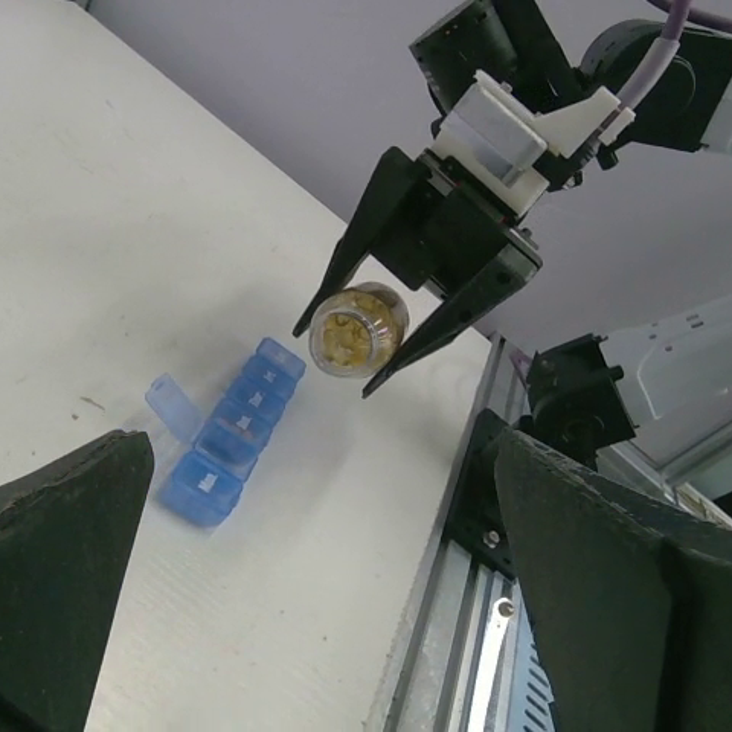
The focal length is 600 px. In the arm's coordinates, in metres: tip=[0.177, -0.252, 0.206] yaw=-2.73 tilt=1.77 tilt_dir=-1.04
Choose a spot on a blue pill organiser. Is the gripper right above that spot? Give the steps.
Blue pill organiser: pixel (203, 487)
Where the gripper would land: (89, 719)
Gap right in the picture ≈ 0.019 m
Gap up in the picture ≈ 0.117 m
Picture right, in the arm's axes = (cos(yaw), sin(yaw)) = (cos(-2.73), sin(-2.73)) = (-0.916, -0.400)
Picture up, in the arm's axes = (-sin(yaw), cos(yaw)) = (0.400, -0.916)
Move = gap right × picture right + gap up × picture up = 0.019 × (-0.916, -0.400) + 0.117 × (0.400, -0.916) = (0.029, -0.115) m
Goal = tip + move = (0.177, -0.252) + (0.029, -0.115) = (0.206, -0.367) m
Distance to move = √(0.029² + (-0.115)²) = 0.119 m
Lined up (within 0.02 m)? 0.119 ≥ 0.02, so no
